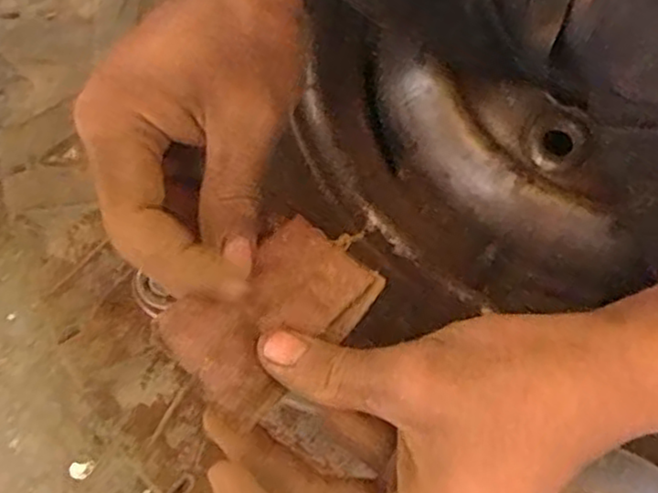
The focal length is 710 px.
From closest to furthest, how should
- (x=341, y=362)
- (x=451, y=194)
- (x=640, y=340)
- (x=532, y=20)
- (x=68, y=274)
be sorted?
(x=640, y=340) → (x=341, y=362) → (x=532, y=20) → (x=68, y=274) → (x=451, y=194)

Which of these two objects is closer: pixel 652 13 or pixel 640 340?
pixel 640 340

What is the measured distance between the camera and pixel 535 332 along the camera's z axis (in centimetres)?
23.0

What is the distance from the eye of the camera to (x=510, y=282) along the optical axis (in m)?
0.460

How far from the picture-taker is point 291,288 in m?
0.279

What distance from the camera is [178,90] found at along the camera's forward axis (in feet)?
0.831

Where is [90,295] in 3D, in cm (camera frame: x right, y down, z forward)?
(-12.5, 2.6, 38.0)

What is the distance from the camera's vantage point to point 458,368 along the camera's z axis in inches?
8.85

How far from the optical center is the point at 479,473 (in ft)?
0.720

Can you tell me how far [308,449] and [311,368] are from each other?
110 mm

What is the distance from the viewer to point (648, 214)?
36.5 cm

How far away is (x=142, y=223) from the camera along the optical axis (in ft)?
0.817

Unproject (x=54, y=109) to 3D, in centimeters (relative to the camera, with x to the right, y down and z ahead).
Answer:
(-15.4, -7.7, 40.9)

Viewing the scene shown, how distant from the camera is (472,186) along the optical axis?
1.420ft

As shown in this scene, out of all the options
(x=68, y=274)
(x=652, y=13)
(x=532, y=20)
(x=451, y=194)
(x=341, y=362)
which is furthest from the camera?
(x=451, y=194)

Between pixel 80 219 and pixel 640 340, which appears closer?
pixel 640 340

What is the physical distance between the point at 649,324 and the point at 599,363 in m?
0.023

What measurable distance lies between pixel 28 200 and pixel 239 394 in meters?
0.208

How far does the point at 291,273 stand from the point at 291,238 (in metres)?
0.017

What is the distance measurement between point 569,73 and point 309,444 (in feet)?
0.738

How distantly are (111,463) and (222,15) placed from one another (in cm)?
38.9

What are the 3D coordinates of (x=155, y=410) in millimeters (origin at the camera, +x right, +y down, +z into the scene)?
(-90, 86, 378)

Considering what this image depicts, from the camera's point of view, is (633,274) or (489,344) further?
(633,274)
